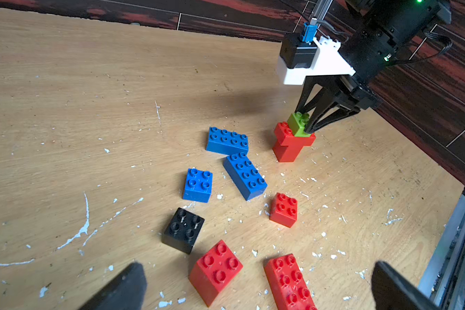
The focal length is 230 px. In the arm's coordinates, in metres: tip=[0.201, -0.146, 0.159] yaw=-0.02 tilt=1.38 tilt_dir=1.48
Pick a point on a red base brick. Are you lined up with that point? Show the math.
Red base brick: at (286, 155)
Where the gripper would land if it went straight down: below the picture
Gap right in the picture ~ 0.112 m
Gap up in the picture ~ 0.240 m
Picture right, in the arm's axes = (cos(yaw), sin(yaw)) = (cos(-0.02), sin(-0.02)) = (1.000, -0.020)
Picture up, in the arm's axes = (-sin(yaw), cos(yaw)) = (0.020, 1.000)
Move = gap right * picture right + gap up * picture up = 0.112 * (1.000, -0.020) + 0.240 * (0.020, 1.000) = (0.117, 0.238) m
New position = tip + move = (0.201, -0.146) + (0.117, 0.238) = (0.318, 0.092) m
Distance to move = sqrt(0.117**2 + 0.238**2) = 0.265 m
Lined up (within 0.02 m)? 0.265 >= 0.02, so no
